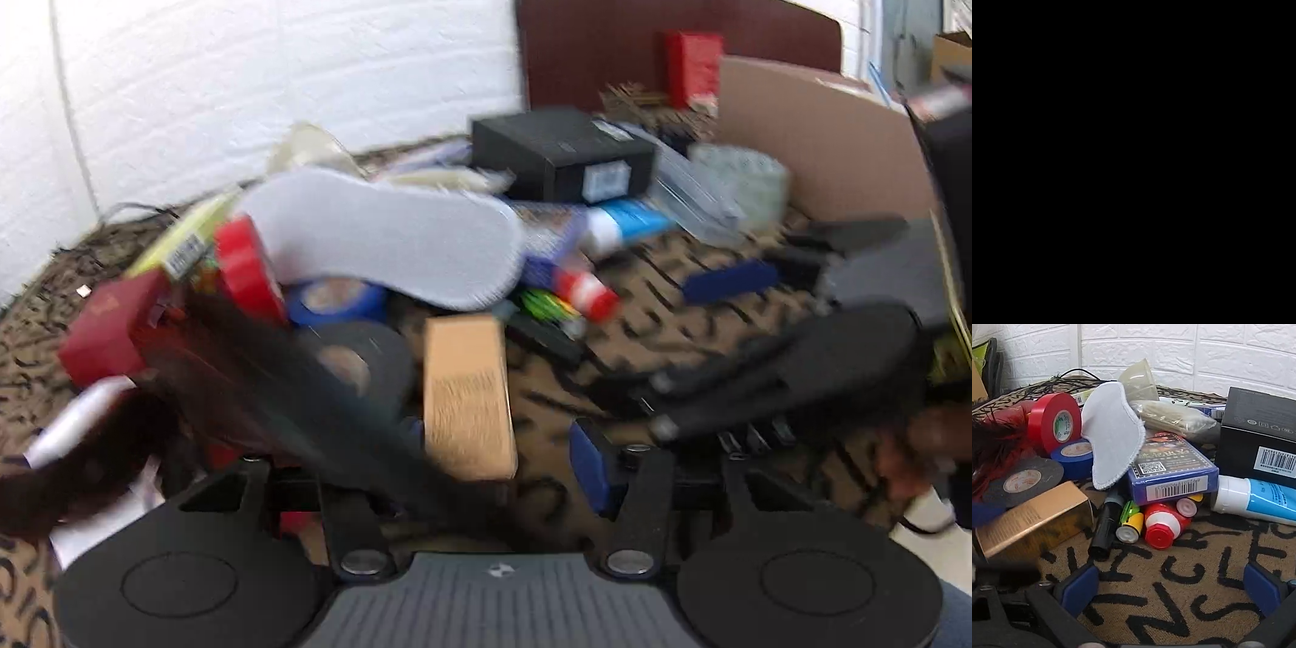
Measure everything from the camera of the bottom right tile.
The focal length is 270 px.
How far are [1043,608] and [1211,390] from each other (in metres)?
0.563

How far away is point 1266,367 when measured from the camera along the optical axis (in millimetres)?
458

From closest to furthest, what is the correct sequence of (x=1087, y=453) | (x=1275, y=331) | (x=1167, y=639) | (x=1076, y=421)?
(x=1167, y=639) → (x=1087, y=453) → (x=1076, y=421) → (x=1275, y=331)

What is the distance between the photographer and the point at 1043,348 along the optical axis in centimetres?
71.1

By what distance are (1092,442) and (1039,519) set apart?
0.120 m

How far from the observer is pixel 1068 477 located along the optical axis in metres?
0.247

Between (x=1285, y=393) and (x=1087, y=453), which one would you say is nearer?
(x=1087, y=453)

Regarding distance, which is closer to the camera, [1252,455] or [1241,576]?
[1241,576]

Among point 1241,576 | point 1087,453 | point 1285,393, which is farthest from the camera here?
point 1285,393

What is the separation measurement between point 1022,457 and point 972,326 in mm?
780

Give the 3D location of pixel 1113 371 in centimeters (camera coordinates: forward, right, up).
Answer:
(64.3, -5.9, 28.8)

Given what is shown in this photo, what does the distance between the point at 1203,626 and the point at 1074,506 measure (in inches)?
4.19

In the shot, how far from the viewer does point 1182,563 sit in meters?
0.155

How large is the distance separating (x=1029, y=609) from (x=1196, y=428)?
191 mm

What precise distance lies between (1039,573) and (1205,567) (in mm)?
99

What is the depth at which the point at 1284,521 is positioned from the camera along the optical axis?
17.3 cm

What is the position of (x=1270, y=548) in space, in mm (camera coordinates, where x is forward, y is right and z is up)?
(157, 88, -40)

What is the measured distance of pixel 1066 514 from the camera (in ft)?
0.563

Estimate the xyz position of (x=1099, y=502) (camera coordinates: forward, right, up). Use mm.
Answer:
(213, -27, -13)

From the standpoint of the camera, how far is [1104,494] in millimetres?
222

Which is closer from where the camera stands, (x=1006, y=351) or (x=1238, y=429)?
(x=1238, y=429)

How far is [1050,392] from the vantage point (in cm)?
52.1

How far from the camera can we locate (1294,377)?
43.7cm
